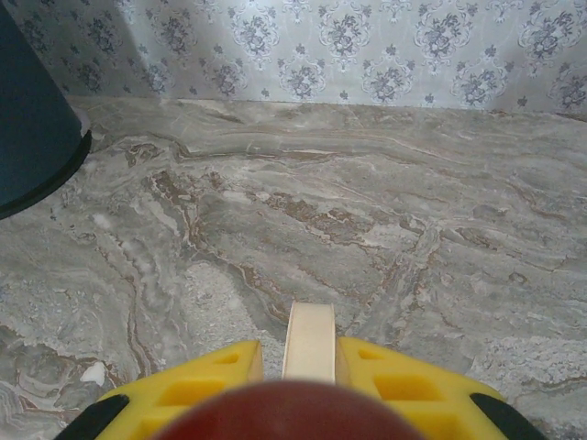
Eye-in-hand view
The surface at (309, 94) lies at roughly 518 mm from the camera.
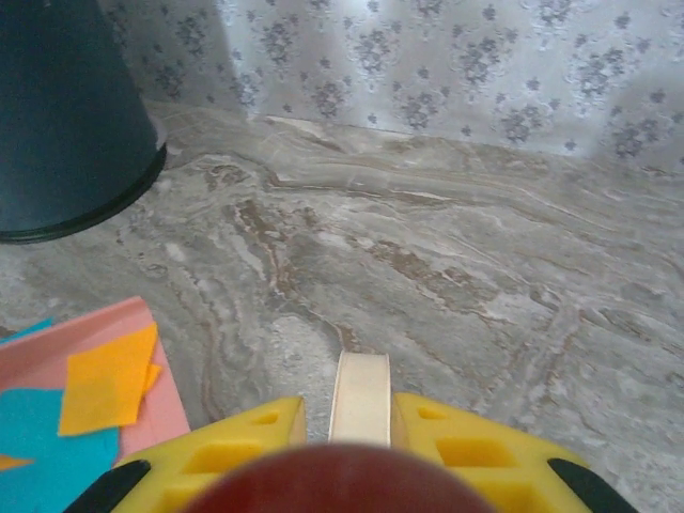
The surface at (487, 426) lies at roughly 73 mm from the camera.
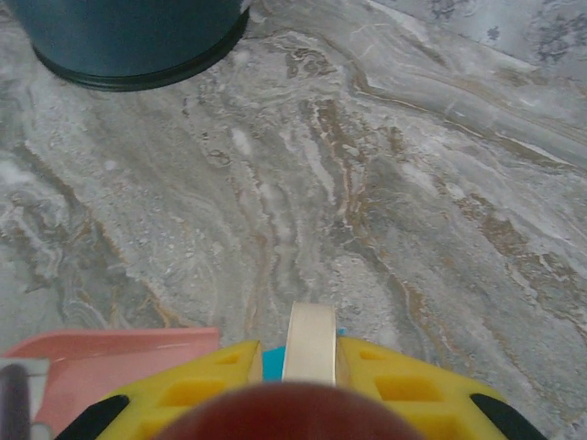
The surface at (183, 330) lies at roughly 236 mm from the camera.
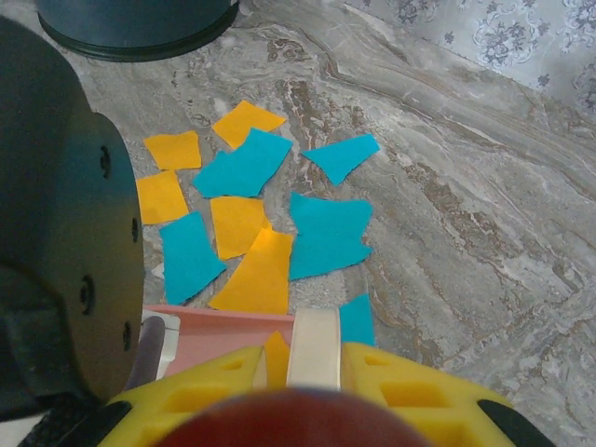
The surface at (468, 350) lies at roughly 260 mm from the camera.
